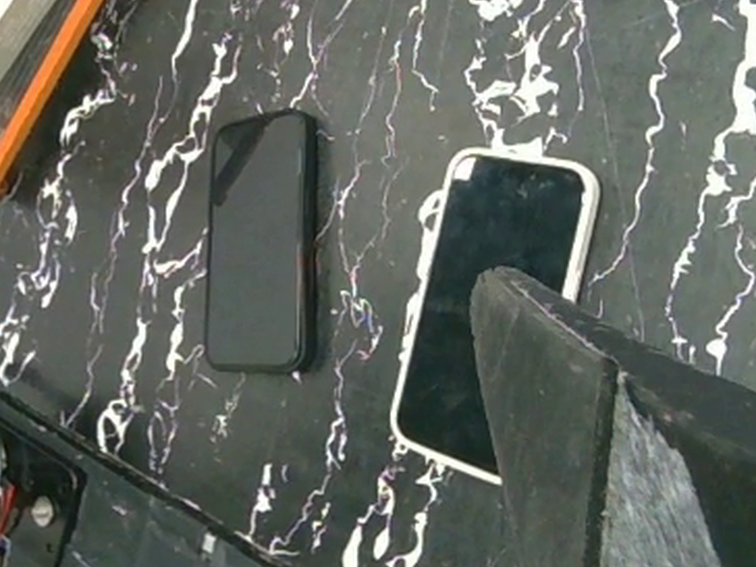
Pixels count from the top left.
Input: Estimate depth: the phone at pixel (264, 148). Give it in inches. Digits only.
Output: 21.1
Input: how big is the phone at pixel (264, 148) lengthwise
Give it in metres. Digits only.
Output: 0.149
